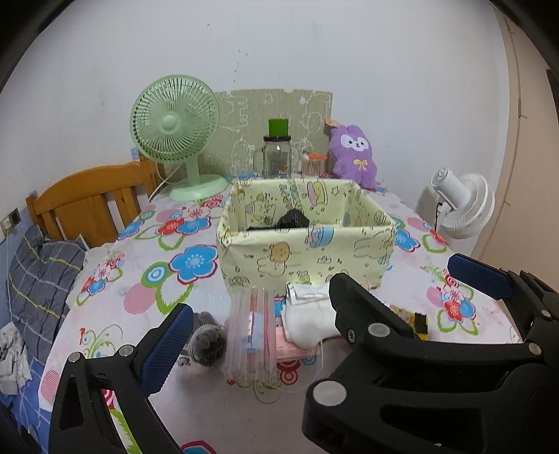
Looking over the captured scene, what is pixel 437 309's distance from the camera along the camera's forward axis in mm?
230

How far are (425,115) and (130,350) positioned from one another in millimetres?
968

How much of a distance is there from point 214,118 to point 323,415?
508mm

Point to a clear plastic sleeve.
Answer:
(250, 335)

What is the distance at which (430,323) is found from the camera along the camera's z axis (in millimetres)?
214

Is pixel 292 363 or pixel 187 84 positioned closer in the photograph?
pixel 292 363

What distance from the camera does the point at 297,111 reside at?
57.7 centimetres

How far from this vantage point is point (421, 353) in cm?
4.5

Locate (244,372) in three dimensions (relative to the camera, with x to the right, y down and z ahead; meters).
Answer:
(-0.031, 0.109, 0.157)

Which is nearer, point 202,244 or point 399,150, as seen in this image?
point 202,244

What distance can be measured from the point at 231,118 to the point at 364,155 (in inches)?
16.46

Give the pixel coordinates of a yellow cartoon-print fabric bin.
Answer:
(307, 255)

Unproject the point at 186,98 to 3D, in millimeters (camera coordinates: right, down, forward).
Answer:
(-199, -304, 339)

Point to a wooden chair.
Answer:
(87, 203)

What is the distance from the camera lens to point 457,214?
601mm

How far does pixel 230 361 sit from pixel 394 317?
150mm

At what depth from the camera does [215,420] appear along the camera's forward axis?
0.449ft

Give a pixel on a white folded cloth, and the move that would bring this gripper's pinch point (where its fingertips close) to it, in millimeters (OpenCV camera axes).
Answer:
(307,323), offset (25, 39, 59)

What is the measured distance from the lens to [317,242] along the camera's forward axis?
0.691 ft

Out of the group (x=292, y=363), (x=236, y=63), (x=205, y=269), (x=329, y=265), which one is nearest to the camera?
(x=292, y=363)

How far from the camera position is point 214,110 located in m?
0.388
